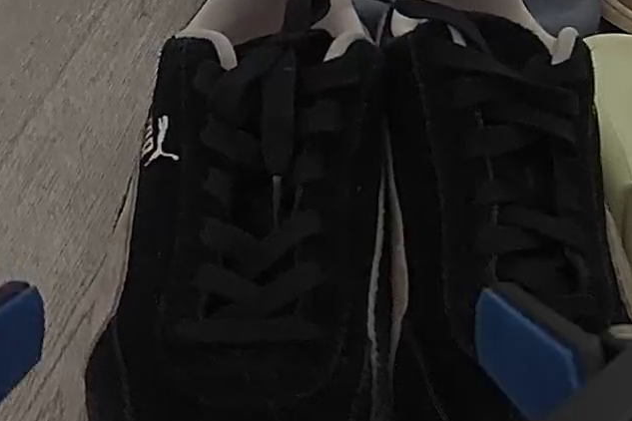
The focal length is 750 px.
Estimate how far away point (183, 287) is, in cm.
21.8
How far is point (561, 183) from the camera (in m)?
0.23
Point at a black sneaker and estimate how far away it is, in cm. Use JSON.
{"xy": [232, 362], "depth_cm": 20.0}
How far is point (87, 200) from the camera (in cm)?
31.7
